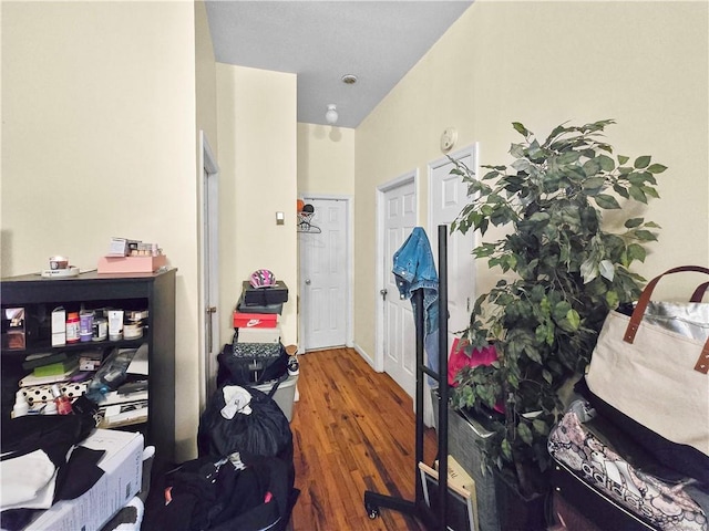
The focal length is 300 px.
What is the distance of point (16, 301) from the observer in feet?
3.54

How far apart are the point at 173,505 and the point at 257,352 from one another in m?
1.08

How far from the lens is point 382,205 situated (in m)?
3.15

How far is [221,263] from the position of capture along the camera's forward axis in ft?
8.39

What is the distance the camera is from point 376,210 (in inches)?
125

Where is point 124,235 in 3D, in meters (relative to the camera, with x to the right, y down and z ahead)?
(-1.16, -0.15, 1.53)

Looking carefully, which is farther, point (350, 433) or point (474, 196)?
point (350, 433)

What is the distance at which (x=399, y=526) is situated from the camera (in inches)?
58.5

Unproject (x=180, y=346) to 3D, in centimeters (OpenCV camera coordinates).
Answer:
(-93, 44, 162)

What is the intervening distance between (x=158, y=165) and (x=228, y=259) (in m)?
1.14

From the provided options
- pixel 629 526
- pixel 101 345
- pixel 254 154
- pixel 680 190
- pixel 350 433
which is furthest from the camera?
pixel 254 154

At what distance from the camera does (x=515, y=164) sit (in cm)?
101

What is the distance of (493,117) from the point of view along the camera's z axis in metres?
1.72

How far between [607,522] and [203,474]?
4.57 feet

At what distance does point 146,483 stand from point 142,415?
0.25m

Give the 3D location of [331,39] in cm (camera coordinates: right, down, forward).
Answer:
(-16, -162, 216)

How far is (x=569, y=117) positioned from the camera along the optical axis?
133cm

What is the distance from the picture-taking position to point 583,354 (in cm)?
106

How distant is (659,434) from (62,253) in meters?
2.30

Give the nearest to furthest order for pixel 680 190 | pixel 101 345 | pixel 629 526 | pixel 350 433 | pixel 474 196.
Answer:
1. pixel 629 526
2. pixel 680 190
3. pixel 101 345
4. pixel 474 196
5. pixel 350 433

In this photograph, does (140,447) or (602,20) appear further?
(602,20)

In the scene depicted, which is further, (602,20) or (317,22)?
(317,22)

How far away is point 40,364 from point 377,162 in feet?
9.55
